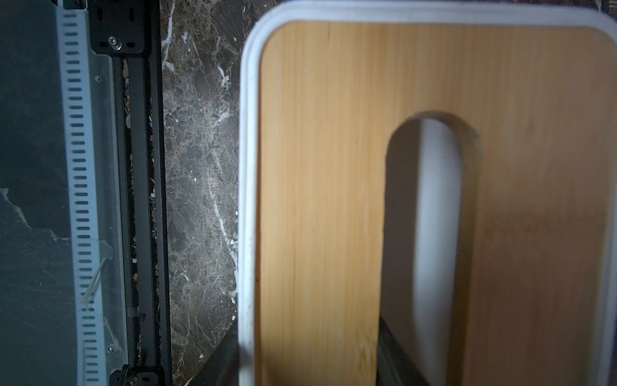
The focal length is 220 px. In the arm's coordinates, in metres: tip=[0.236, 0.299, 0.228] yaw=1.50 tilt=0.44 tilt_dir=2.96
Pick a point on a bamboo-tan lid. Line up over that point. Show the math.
Bamboo-tan lid: pixel (321, 187)
Where the gripper would land: (306, 322)
Offset right in the image ≈ 0.004 m
Offset up in the image ≈ 0.054 m
Image right, in the arm's axes = (cos(yaw), sin(yaw)) = (cos(1.50), sin(1.50)) = (0.071, 0.997)
Image up, in the arm's axes = (-sin(yaw), cos(yaw)) = (-0.997, 0.071)
Move = offset right × image right + offset up × image up = 0.004 × (0.071, 0.997) + 0.054 × (-0.997, 0.071) = (-0.054, 0.008) m
New position = tip + move = (0.236, 0.299) + (-0.054, 0.008) = (0.182, 0.307) m
Distance to move = √((-0.054)² + 0.008²) = 0.055 m
Lined up before the move (within 0.02 m)? 0.055 ≥ 0.02, so no
